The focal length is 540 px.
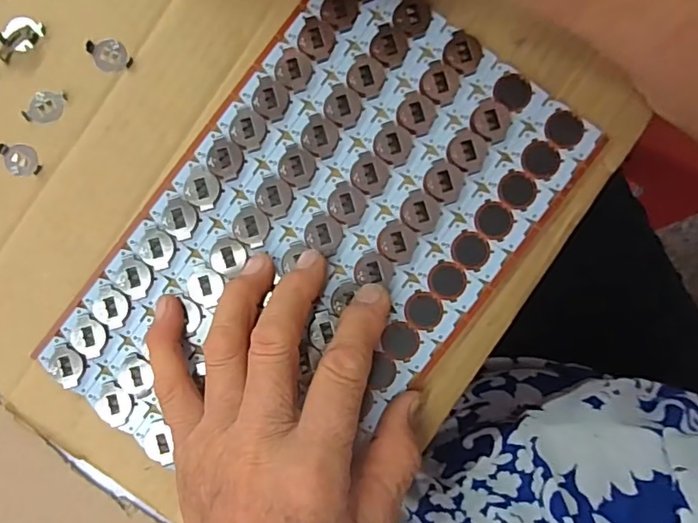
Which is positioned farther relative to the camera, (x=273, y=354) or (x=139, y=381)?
(x=139, y=381)

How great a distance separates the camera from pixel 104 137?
0.26 meters

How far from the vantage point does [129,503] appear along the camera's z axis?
0.24 meters

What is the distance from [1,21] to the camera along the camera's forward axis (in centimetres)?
25.5

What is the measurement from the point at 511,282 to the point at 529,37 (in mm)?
119

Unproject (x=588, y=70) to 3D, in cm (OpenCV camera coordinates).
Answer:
(11.1, -9.0, 29.0)

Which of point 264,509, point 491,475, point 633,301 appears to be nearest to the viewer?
point 264,509

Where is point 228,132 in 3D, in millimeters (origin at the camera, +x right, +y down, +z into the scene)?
(-59, -62, 261)

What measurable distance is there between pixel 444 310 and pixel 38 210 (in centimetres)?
20.6

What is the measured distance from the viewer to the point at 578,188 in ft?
0.93

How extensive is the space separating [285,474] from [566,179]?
7.48 inches

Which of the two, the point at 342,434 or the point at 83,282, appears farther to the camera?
the point at 83,282

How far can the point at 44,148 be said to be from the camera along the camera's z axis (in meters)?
0.25

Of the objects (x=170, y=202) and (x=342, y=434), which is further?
(x=170, y=202)

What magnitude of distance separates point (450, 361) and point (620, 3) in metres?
0.16

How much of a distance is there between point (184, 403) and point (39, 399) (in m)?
0.08

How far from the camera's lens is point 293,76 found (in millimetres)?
265

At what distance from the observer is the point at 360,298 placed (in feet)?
0.83

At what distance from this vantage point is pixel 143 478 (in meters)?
0.25

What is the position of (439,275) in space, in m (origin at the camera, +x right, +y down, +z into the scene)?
(0.041, 0.007, 0.271)

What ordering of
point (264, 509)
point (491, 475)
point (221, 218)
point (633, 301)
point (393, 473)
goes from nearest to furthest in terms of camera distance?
1. point (264, 509)
2. point (393, 473)
3. point (221, 218)
4. point (491, 475)
5. point (633, 301)

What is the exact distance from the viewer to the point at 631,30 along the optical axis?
23.9 centimetres

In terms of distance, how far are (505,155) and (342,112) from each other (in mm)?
80
